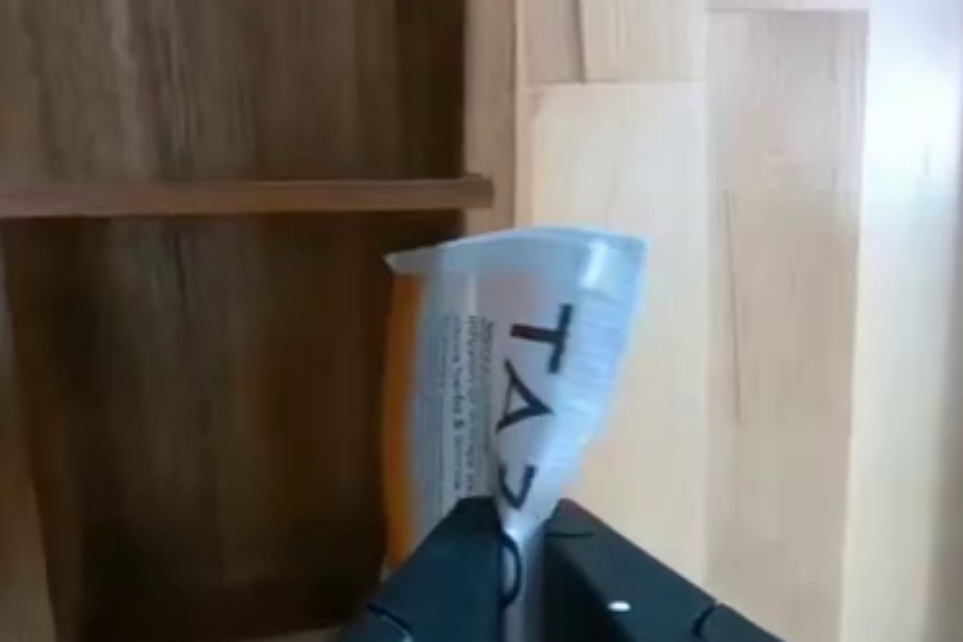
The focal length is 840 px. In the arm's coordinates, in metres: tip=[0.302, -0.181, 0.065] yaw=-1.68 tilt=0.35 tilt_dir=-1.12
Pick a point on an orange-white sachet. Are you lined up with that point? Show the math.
Orange-white sachet: at (509, 381)
Spot straight below the gripper: (399, 430)
Offset right in the picture ≈ -0.005 m (measured parallel to the ground, though from here the point appears right of the landing spot)
Offset up in the picture ≈ 0.023 m
Picture right, in the arm's axes = (cos(yaw), sin(yaw)) = (cos(-1.68), sin(-1.68)) = (-0.109, -0.994)
Picture up, in the arm's axes = (-sin(yaw), cos(yaw)) = (0.994, -0.109)
Move = offset right * picture right + offset up * picture up = -0.005 * (-0.109, -0.994) + 0.023 * (0.994, -0.109) = (0.023, 0.002) m
Goal = tip + move = (0.302, -0.181) + (0.023, 0.002) = (0.325, -0.179) m
Length of the move = sqrt(0.023^2 + 0.002^2) = 0.023 m
Lined up (within 0.02 m)? 0.023 >= 0.02, so no
